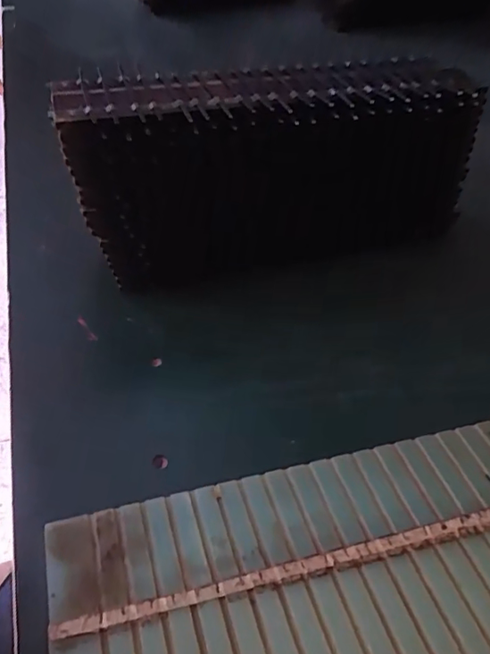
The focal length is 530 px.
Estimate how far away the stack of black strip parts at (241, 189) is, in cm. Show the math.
Endpoints: (51, 121), (486, 96)
Actual size ~ 30.1 cm
Apparent size = sqrt((486 - 51)**2 + (121 - 96)**2) = 436 px
Distance = focal length * actual size / apparent size = 530 * 30.1 / 436 = 36.6 cm
